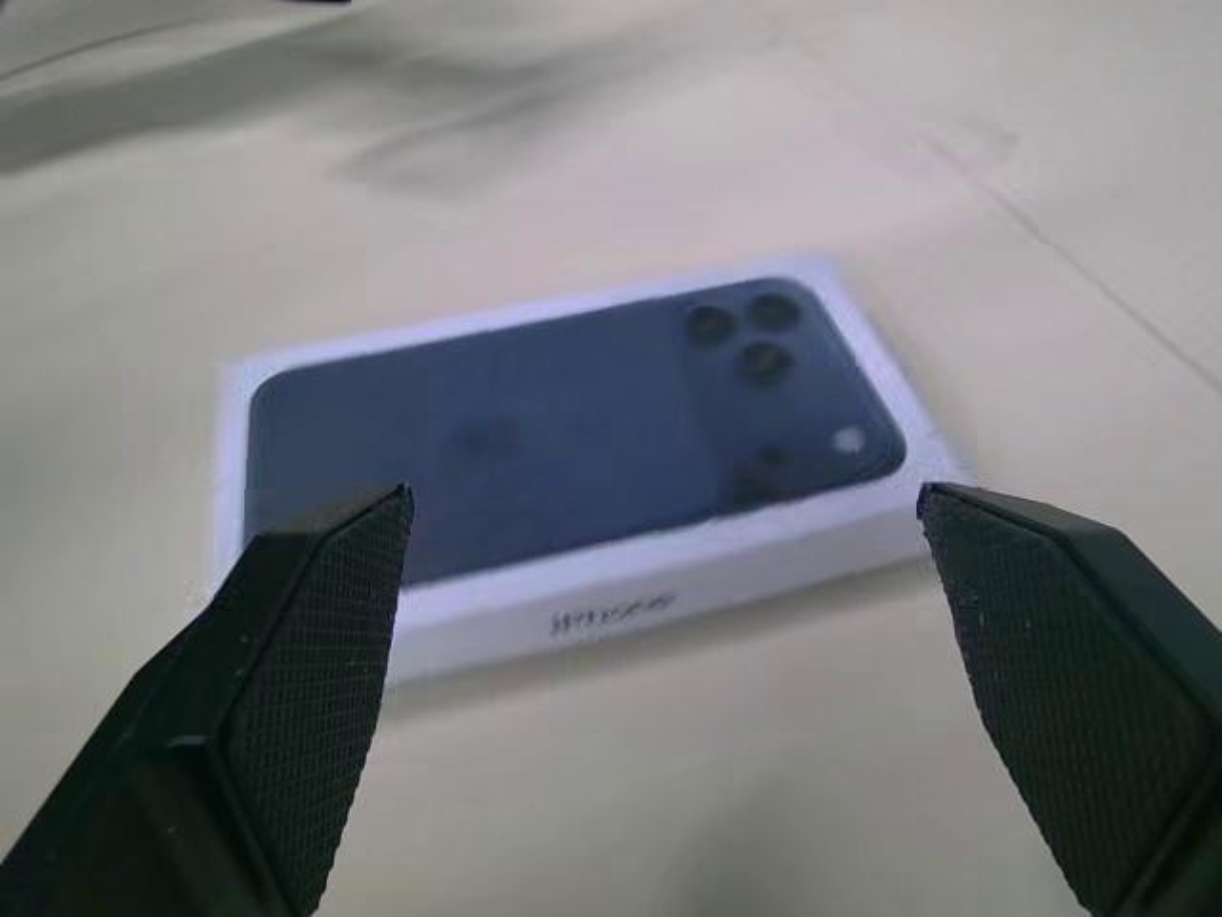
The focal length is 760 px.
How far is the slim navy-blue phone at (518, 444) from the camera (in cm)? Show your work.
Real size ≈ 15.2 cm
Edge pixels: (245, 498), (866, 377)
Apparent size = √((866 - 245)² + (498 - 377)²) = 633 px
Distance from the camera = focal length × real size / apparent size = 760 × 15.2 / 633 = 18.2 cm
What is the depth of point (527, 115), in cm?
33.3
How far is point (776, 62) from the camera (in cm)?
36.2
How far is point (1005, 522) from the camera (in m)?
0.081
